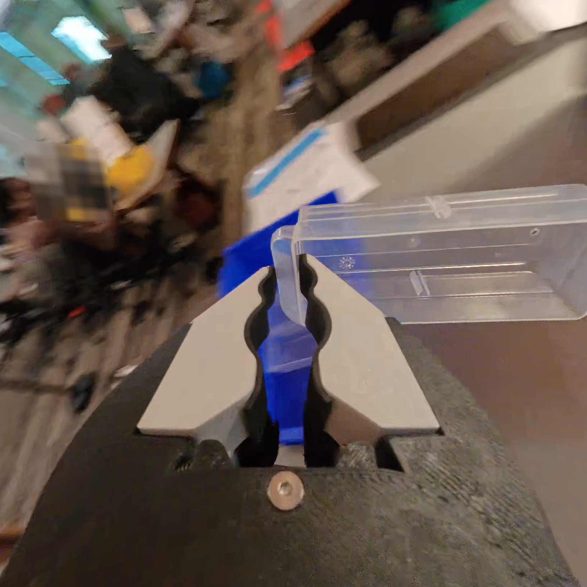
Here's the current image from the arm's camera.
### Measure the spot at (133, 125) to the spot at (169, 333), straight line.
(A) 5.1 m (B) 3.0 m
(B) 3.0 m

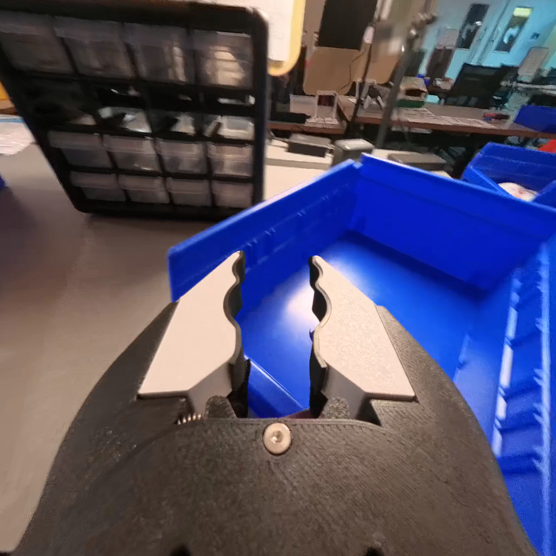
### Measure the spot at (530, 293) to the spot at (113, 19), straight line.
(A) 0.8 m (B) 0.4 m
(B) 0.4 m

